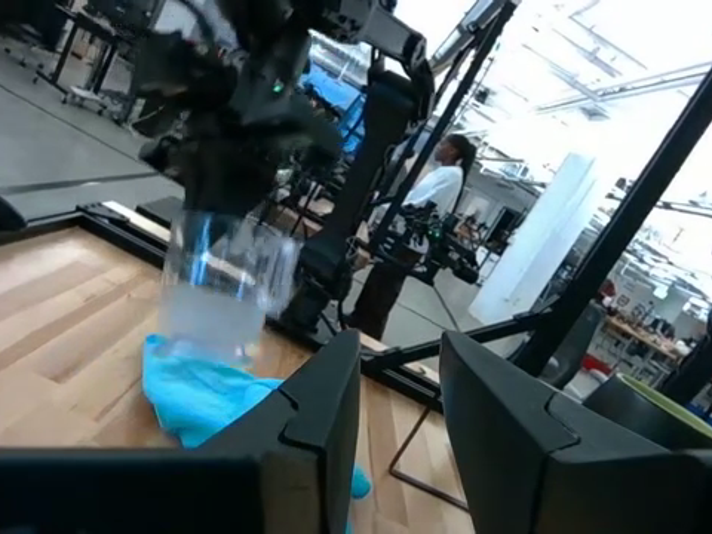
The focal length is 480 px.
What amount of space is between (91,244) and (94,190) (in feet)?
10.723

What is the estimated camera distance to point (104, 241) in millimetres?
739

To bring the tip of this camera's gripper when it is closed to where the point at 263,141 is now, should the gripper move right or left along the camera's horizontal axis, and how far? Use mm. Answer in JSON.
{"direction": "left", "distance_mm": 78}

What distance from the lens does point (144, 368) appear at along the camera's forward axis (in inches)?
18.94

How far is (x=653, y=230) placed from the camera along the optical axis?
15.832 ft

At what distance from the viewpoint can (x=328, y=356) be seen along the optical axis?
90 millimetres

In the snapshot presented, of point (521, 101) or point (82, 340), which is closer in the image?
point (82, 340)

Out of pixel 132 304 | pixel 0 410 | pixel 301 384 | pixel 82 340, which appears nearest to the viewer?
pixel 301 384

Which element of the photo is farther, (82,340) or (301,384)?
(82,340)

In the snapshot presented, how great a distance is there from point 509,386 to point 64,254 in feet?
2.289

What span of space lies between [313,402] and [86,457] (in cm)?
3.8

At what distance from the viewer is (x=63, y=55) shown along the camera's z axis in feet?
17.830

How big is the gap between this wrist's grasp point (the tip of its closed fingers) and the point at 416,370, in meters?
0.765

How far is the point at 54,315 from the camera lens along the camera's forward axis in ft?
1.675

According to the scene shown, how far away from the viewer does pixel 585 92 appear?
14.953ft

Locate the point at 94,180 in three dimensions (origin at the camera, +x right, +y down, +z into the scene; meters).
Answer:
(-2.009, -0.665, 3.699)

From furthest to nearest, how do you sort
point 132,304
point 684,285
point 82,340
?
point 684,285 → point 132,304 → point 82,340

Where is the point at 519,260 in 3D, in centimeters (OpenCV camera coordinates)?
(156.5, -6.3, 456.2)

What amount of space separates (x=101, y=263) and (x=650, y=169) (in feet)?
2.605

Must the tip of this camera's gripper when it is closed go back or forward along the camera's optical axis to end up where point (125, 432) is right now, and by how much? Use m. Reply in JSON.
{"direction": "forward", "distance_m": 0.305}

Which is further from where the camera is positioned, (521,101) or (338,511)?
(521,101)

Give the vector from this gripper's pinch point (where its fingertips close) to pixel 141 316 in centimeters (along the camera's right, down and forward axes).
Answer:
(-27.8, 4.2, 48.9)

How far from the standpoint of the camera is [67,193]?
3.262 meters

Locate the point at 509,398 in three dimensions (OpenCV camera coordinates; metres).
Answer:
(0.023, 0.019, 0.070)

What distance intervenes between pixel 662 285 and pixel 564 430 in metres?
5.718

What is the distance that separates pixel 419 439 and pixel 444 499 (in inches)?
4.56

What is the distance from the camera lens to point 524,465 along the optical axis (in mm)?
61
